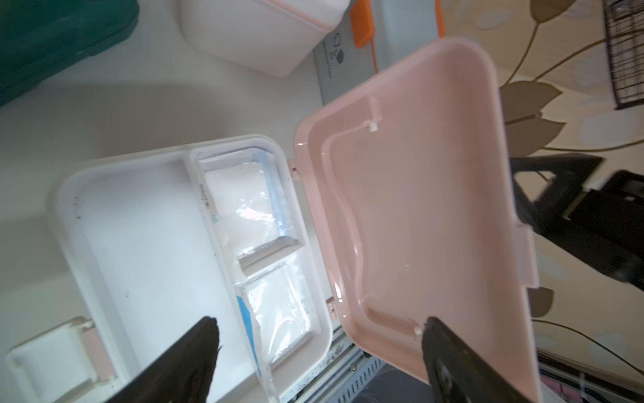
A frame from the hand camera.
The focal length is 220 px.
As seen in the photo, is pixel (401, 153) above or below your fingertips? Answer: Above.
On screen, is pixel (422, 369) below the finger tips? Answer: Yes.
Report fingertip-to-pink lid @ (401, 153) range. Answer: 11.9 cm.
